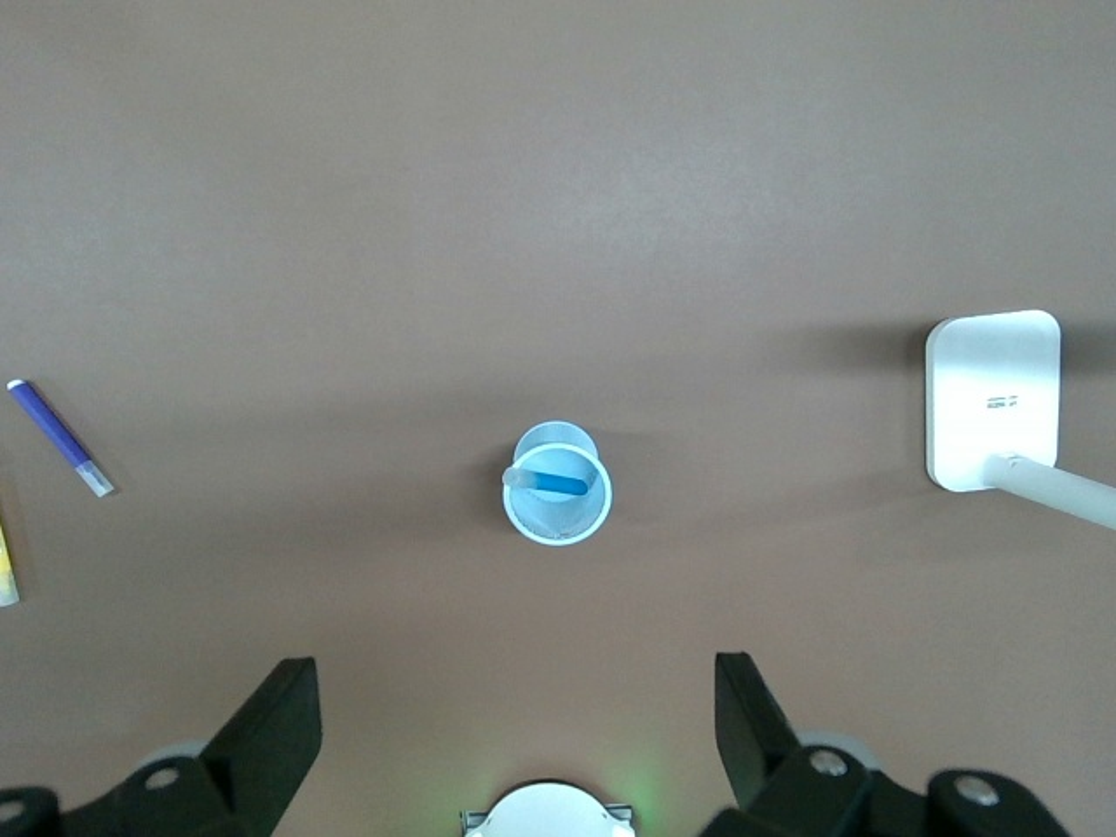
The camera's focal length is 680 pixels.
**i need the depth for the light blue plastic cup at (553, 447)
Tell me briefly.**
Looks like 561 millimeters.

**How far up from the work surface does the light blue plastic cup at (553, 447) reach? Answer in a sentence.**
Its top is 95 millimeters up.

